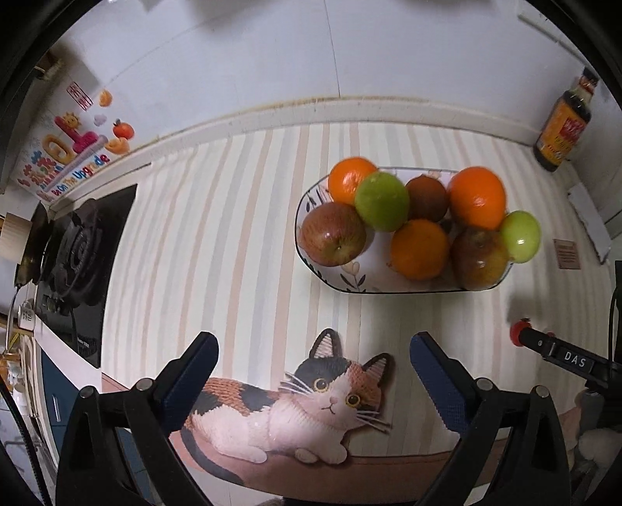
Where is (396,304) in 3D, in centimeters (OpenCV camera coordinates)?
(9.2, 4.4, 24.8)

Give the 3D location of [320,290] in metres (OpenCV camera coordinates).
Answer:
(0.009, 0.029, 0.268)

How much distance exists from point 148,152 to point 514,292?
0.700m

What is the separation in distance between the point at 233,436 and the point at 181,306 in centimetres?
18.7

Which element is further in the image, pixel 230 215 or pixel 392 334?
pixel 230 215

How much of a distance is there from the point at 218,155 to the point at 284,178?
15.2 cm

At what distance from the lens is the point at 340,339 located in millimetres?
247

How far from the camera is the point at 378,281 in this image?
245 mm

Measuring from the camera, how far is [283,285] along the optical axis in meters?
0.277

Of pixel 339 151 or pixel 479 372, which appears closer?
pixel 479 372

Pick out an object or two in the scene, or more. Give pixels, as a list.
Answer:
- dish [311, 269]

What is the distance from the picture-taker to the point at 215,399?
0.805 ft

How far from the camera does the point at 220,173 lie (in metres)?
0.355

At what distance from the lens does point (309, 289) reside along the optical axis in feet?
0.887

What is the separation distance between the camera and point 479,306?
0.227 m

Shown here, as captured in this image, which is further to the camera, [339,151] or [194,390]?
[339,151]

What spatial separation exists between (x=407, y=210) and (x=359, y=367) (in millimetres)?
168

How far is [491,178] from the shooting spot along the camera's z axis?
190mm
